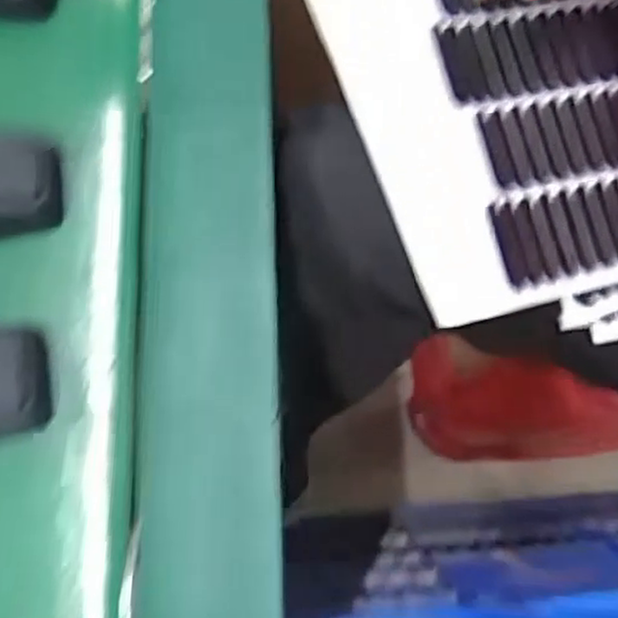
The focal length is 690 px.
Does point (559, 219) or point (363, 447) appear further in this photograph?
point (363, 447)

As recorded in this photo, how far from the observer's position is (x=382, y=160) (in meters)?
0.281

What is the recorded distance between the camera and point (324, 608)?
71.5 cm

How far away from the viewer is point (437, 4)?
11.10 inches

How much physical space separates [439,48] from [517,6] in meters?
0.045

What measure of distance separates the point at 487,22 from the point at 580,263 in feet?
0.359

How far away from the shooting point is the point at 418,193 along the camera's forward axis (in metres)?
0.280

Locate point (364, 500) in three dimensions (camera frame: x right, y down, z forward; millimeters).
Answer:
(71, 240, 966)

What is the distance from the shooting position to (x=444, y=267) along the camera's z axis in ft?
0.917

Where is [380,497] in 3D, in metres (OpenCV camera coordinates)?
(0.092, 0.237, 0.971)

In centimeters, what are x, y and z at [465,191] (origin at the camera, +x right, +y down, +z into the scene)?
(6.3, -4.9, 28.0)

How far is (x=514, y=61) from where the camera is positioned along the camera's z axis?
0.294 m

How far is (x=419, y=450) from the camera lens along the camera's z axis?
3.278 ft

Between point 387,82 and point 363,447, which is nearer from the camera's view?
point 387,82

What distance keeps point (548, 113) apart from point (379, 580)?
339mm

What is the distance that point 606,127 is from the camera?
301 millimetres

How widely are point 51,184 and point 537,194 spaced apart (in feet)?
0.660

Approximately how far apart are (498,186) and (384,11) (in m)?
0.088

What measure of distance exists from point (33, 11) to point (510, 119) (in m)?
0.216

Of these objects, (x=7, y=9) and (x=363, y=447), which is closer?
(x=7, y=9)

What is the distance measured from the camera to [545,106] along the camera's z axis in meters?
0.293
